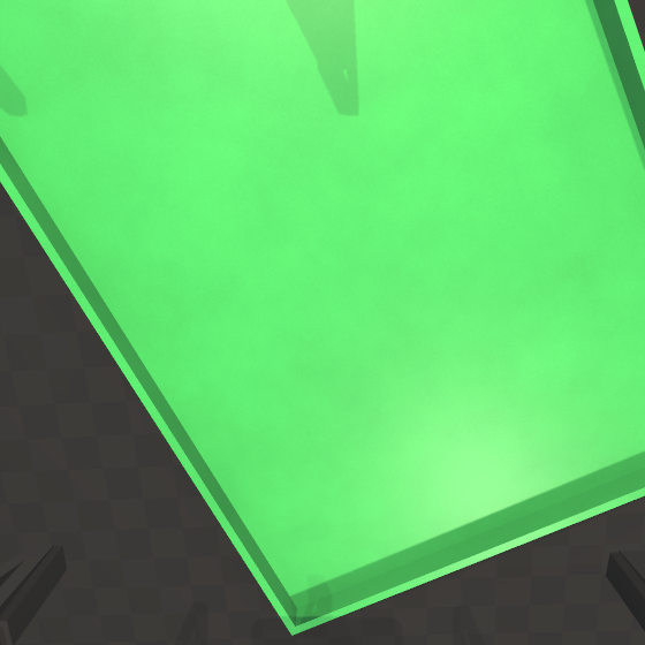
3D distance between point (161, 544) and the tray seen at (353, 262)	6.6 inches
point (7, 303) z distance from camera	8.2 inches
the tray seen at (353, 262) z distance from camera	7.8 inches
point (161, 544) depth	9.3 inches
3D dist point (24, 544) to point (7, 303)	4.9 inches
